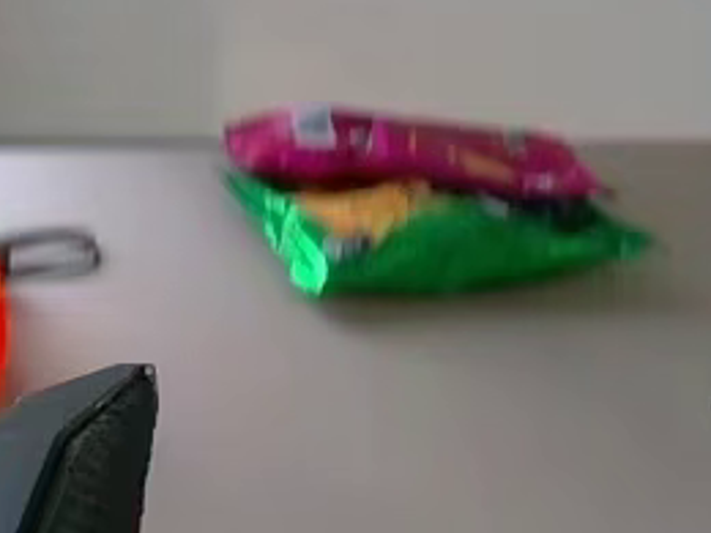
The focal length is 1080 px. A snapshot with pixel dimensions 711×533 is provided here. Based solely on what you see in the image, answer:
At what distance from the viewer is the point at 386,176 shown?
0.568 meters

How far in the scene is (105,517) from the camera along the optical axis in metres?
0.083

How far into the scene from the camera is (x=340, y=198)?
541 mm

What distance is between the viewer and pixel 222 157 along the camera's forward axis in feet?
2.111

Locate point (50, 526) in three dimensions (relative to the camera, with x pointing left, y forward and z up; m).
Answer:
(0.020, 0.070, -0.017)

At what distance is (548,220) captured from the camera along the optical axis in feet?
1.853

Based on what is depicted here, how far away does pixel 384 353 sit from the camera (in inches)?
18.80

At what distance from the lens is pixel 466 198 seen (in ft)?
1.837

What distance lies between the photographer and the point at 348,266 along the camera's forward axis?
0.497m

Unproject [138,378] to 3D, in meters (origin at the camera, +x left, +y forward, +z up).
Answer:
(0.019, 0.096, -0.010)

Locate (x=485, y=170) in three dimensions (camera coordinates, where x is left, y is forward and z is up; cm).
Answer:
(-6.9, 58.2, 5.1)

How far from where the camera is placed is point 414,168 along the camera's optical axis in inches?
22.43
